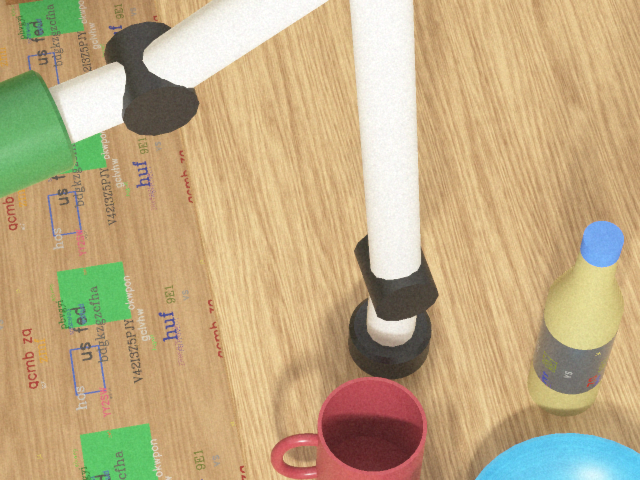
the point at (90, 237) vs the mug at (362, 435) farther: The point at (90, 237).
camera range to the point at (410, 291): 142 cm.
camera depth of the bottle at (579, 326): 140 cm.
